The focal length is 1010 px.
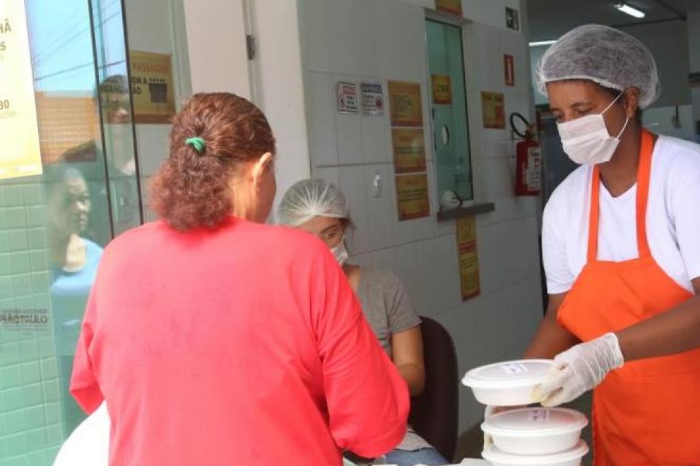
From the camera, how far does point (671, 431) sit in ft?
7.13

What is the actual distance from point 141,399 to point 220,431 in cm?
14

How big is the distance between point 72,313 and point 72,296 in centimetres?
4

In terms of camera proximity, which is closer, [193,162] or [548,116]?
[193,162]

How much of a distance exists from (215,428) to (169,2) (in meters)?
2.17

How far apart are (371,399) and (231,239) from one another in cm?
32

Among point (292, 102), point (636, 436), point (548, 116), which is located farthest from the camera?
point (548, 116)

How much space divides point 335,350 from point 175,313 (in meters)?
0.24

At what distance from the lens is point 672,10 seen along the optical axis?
1288cm

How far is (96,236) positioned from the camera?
2.24 metres

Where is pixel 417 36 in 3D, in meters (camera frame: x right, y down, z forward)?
(0.33, -0.97, 5.06)

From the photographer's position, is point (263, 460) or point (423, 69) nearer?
point (263, 460)

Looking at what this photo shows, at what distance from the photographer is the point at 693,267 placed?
6.91 ft

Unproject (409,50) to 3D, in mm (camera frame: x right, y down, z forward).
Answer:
(290, -892, 4986)

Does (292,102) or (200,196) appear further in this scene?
(292,102)

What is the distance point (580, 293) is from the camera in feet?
7.57

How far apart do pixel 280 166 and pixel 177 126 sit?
251cm

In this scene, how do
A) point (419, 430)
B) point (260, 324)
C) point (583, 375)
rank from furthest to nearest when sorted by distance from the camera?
1. point (419, 430)
2. point (583, 375)
3. point (260, 324)

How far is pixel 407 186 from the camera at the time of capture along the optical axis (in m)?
4.89

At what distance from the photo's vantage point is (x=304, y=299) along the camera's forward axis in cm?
148

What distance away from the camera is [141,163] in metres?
3.19

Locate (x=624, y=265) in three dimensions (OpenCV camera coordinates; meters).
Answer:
(0.60, 0.07, 2.23)

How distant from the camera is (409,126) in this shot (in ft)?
16.3
